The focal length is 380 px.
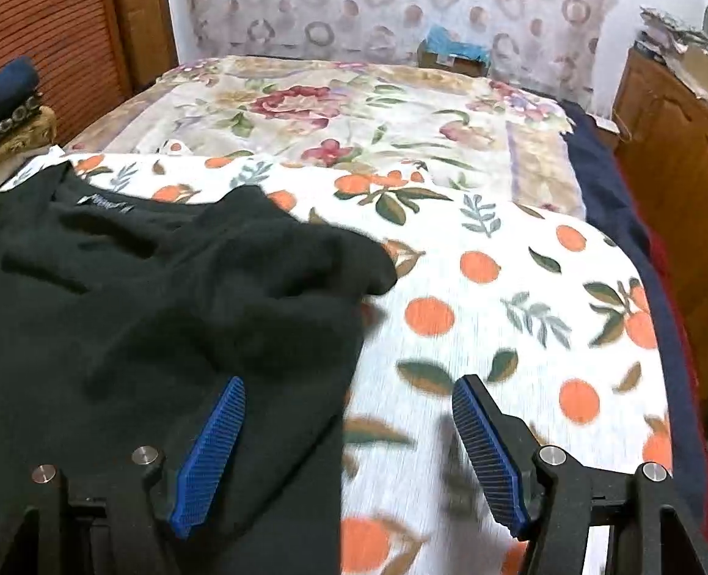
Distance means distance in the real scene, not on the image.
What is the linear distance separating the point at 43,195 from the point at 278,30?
187.9 centimetres

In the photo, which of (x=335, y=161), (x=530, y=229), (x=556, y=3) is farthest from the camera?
(x=556, y=3)

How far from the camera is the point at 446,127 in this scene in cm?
79.2

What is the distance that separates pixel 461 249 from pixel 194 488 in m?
0.143

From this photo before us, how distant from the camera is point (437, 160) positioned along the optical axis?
2.275 feet

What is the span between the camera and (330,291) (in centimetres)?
13.6

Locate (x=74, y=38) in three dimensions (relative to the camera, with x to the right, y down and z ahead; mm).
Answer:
(-767, -690, 680)

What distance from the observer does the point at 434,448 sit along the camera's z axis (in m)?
0.112

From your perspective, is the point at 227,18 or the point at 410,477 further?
the point at 227,18

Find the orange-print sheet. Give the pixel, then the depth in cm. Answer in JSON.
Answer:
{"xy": [504, 295], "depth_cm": 15.3}

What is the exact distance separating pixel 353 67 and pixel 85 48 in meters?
0.821

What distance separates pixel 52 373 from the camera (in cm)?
11.4

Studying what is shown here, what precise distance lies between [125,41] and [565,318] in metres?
1.348

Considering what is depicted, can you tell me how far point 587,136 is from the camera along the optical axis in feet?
2.795

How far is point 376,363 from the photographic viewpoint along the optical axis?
132mm

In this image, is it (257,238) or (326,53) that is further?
(326,53)

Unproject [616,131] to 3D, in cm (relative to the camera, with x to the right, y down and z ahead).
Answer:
(125.7, -74.2, 142.2)

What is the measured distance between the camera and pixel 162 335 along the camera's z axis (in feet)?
0.400
